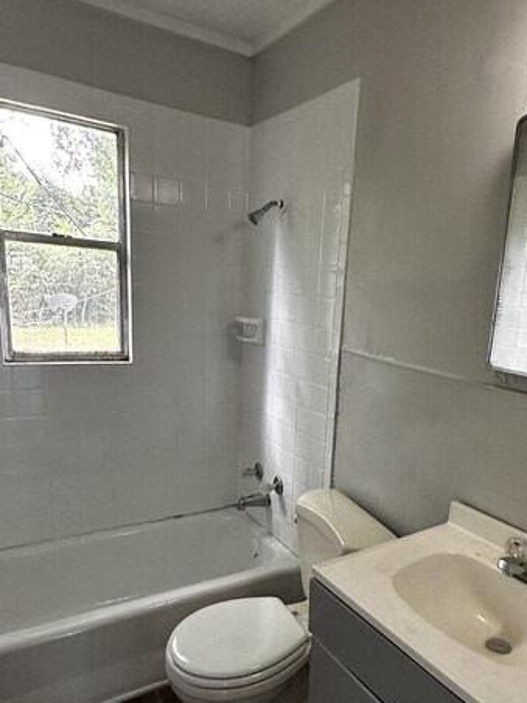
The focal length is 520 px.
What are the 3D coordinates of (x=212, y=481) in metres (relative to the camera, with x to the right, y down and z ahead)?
(-0.24, 0.69, 2.70)

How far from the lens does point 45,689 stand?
5.65 ft

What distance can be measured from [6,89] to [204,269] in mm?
929

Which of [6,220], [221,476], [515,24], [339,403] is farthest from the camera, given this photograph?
[221,476]

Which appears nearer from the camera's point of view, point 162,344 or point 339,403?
point 339,403

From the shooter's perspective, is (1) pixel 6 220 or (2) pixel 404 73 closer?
(2) pixel 404 73

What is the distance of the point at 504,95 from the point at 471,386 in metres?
0.72

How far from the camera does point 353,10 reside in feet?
6.01

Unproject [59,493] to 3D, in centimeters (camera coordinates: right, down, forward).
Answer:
(-87, 65, 241)

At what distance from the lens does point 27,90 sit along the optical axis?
221 cm

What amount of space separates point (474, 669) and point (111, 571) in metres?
2.00

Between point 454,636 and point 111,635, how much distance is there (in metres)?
1.24

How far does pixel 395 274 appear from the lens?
1606mm

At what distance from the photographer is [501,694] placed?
731mm

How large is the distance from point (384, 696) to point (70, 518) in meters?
1.85

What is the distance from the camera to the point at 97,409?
8.01 feet

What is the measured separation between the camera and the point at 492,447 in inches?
49.3

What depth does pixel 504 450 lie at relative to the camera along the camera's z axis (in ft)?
3.99

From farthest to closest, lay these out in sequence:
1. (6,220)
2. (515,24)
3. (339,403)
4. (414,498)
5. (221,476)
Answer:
(221,476)
(6,220)
(339,403)
(414,498)
(515,24)

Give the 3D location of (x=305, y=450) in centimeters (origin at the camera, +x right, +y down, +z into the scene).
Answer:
(19, 42, 211)

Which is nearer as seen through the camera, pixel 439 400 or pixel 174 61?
pixel 439 400

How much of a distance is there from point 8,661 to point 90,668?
261mm

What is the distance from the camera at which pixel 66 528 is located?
7.97 feet
